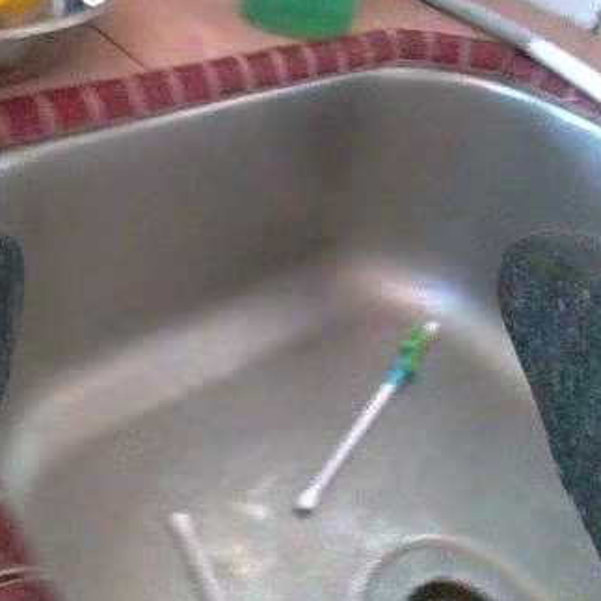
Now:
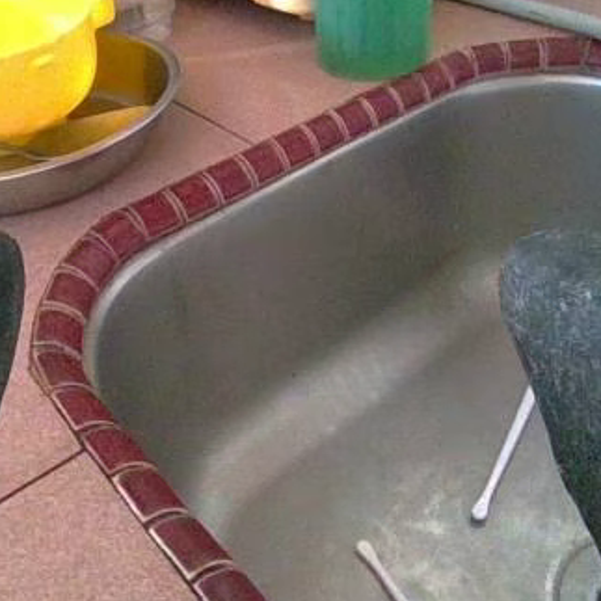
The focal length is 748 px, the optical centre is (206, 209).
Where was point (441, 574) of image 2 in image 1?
[254, 559]
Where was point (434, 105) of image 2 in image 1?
[347, 77]
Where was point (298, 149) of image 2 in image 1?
[197, 87]
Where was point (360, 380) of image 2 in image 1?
[213, 349]
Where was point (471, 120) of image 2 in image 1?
[380, 103]
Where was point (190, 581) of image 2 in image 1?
out of view
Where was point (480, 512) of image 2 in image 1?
[308, 502]
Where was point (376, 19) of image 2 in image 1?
out of view
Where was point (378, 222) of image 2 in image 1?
[265, 187]
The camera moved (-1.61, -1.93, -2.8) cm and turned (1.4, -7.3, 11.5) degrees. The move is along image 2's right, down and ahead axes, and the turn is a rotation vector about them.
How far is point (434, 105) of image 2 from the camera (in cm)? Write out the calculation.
Match in image 1: (347, 77)
Lens distortion: small
Without the rotation = (347, 77) rotated by (-1.4, 7.3, -11.5) degrees = (419, 56)
Parallax in y = 56 − 105 = -49 px
Pixels from centre = 56 − 209 = -153 px
Depth = (focal length × move down − pixels from centre × move ahead) ÷ parallax = (748 × (-1.93) − (-153) × (-2.8)) ÷ (-49) = (-1443.64 − 428.4) ÷ (-49) = -1872.04 ÷ (-49) = 38.2 cm
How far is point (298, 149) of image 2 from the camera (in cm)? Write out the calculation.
Match in image 1: (197, 87)
Lens distortion: small
Without the rotation = (197, 87) rotated by (-1.4, 7.3, -11.5) degrees = (269, 100)
Parallax in y = 100 − 149 = -49 px
Pixels from centre = 100 − 209 = -109 px
Depth = (focal length × move down − pixels from centre × move ahead) ÷ parallax = (748 × (-1.93) − (-109) × (-2.8)) ÷ (-49) = (-1443.64 − 305.2) ÷ (-49) = -1748.84 ÷ (-49) = 35.7 cm
